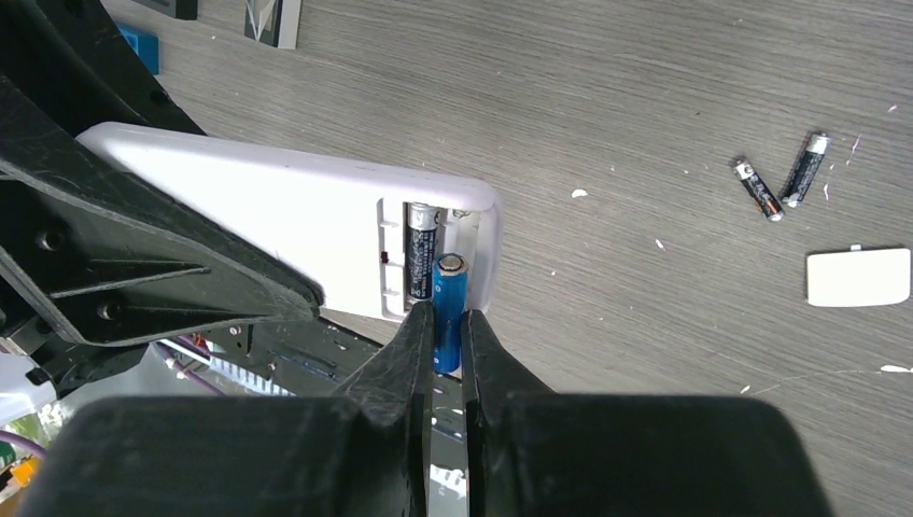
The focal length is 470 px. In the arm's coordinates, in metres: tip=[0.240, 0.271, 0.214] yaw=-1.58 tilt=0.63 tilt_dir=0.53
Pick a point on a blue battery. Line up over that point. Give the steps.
Blue battery: pixel (449, 282)
Where the gripper would land: (556, 192)
Gap right in the picture ≈ 0.005 m (measured in the arm's xy plane; from this camera angle, the point appears left of the landing spot)
Gap up in the picture ≈ 0.017 m (measured in the arm's xy plane; from this camera angle, the point appears below the landing spot)
Picture right, in the arm's axes = (cos(yaw), sin(yaw)) = (cos(-1.58), sin(-1.58)) = (-0.009, -1.000)
Picture up, in the arm's axes = (-sin(yaw), cos(yaw)) = (1.000, -0.009)
Move = gap right × picture right + gap up × picture up = 0.005 × (-0.009, -1.000) + 0.017 × (1.000, -0.009) = (0.017, -0.005) m
Goal = tip + move = (0.240, 0.271) + (0.017, -0.005) = (0.257, 0.266) m
Length of the move = √(0.017² + (-0.005)²) = 0.018 m
Lined up to begin with (within 0.02 m)? 0.018 < 0.02, so yes
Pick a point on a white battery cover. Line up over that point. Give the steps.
White battery cover: pixel (859, 277)
Where the gripper would land: (556, 192)
Gap right in the picture ≈ 0.186 m
Gap up in the picture ≈ -0.037 m
Picture right, in the arm's axes = (cos(yaw), sin(yaw)) = (cos(-1.58), sin(-1.58)) = (-0.009, -1.000)
Picture up, in the arm's axes = (-sin(yaw), cos(yaw)) = (1.000, -0.009)
Move = gap right × picture right + gap up × picture up = 0.186 × (-0.009, -1.000) + (-0.037) × (1.000, -0.009) = (-0.039, -0.186) m
Goal = tip + move = (0.240, 0.271) + (-0.039, -0.186) = (0.201, 0.085) m
Length of the move = √((-0.039)² + (-0.186)²) = 0.190 m
Lined up to begin with (within 0.02 m)? 0.190 ≥ 0.02, so no
